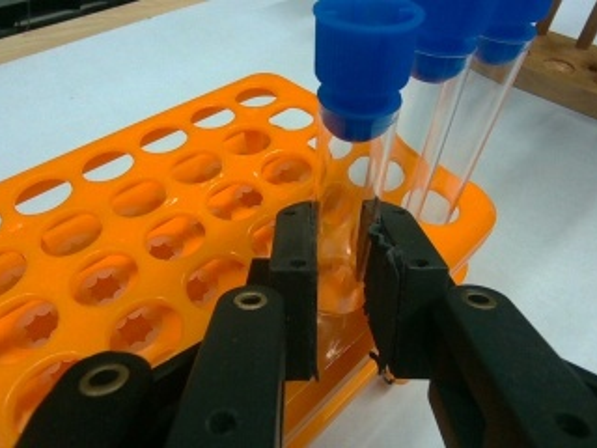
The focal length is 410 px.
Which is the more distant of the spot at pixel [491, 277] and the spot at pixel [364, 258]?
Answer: the spot at pixel [491, 277]
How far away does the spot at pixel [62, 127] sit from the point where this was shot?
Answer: ~24.0 cm
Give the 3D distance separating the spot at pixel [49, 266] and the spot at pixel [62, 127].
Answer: ~15.9 cm
